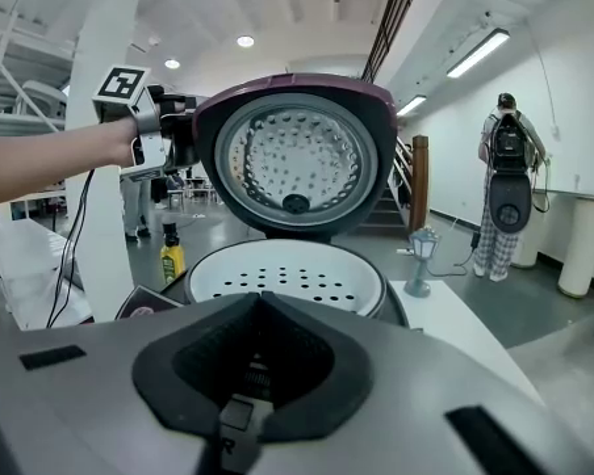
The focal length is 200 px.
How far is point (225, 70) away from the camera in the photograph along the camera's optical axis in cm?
530.5

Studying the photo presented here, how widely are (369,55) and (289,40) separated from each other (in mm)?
3405

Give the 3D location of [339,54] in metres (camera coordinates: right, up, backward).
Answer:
(1.670, 5.865, -4.827)

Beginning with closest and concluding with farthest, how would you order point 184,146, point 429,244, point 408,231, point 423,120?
point 184,146
point 429,244
point 408,231
point 423,120

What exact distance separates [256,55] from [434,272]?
7.851 metres

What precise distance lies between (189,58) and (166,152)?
30.059 feet

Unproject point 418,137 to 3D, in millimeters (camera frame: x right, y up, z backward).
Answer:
(1496, 1117, -2030)

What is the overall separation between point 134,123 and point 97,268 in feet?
3.816

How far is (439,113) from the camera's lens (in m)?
3.112

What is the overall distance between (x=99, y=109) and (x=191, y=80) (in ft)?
28.902

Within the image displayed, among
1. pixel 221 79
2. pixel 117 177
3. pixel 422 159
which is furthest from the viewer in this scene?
pixel 221 79

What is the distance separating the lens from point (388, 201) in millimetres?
2914

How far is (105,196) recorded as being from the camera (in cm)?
76.9

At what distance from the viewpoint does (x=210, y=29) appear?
3.854 metres

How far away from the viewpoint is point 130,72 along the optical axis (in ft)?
0.464

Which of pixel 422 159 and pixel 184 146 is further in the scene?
pixel 422 159

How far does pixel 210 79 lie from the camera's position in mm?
5476

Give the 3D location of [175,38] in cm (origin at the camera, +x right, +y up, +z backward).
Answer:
(-387.9, 649.9, -369.5)

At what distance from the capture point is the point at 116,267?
91.4cm

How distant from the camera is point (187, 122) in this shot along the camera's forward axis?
0.724 ft

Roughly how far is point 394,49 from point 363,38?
14.991 ft

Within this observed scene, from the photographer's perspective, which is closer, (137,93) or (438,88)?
(137,93)

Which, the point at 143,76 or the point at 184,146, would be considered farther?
the point at 184,146
